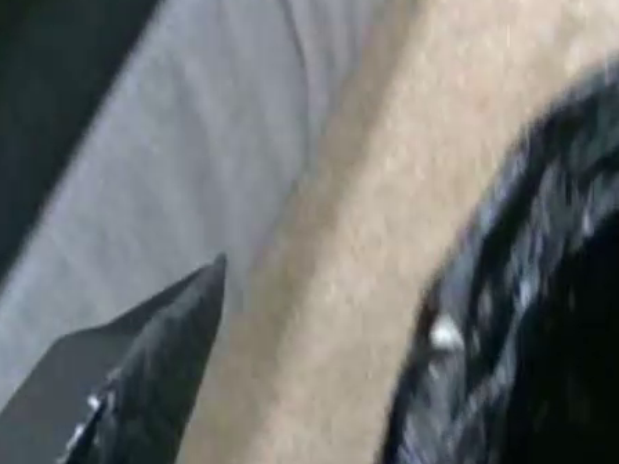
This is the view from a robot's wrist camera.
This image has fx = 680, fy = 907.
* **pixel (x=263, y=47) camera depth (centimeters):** 43.8
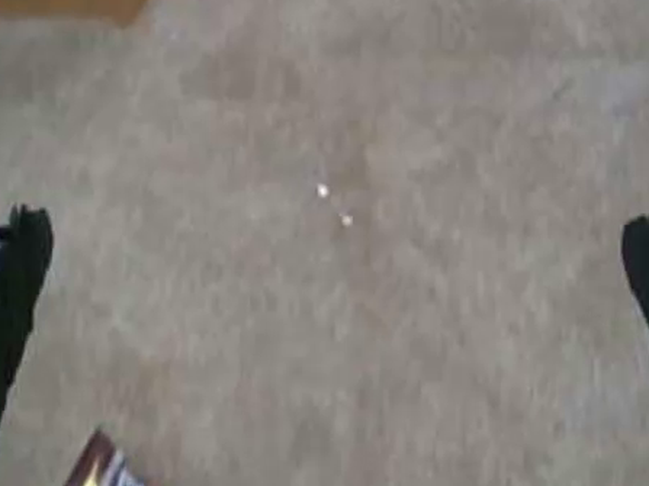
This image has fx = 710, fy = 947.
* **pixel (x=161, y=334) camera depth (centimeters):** 50.0
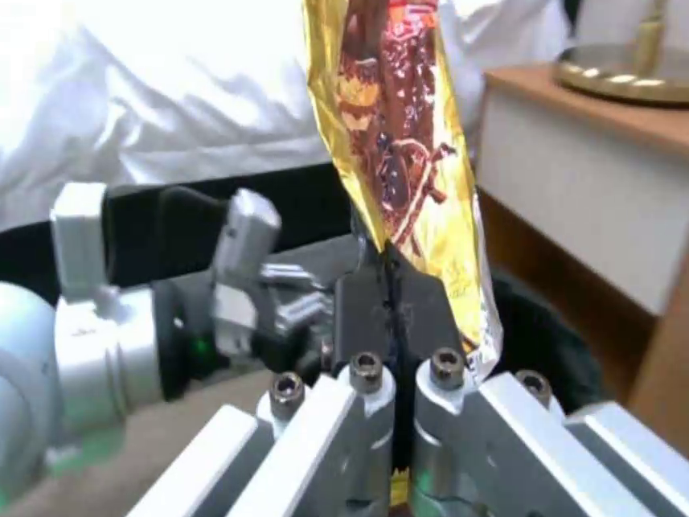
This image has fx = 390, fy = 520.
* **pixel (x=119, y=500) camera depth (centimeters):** 62.2
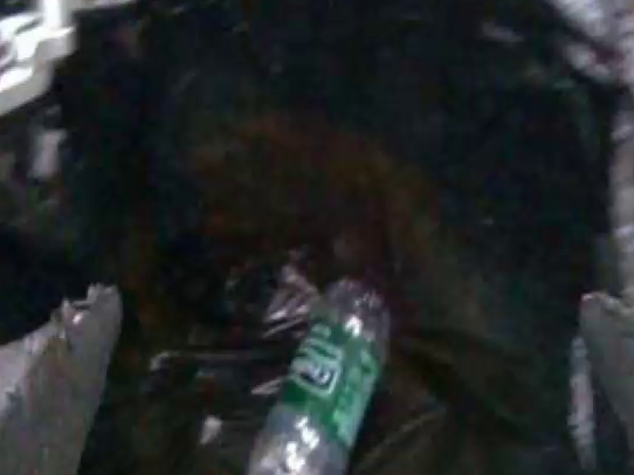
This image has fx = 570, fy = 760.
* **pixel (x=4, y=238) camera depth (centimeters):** 20.3
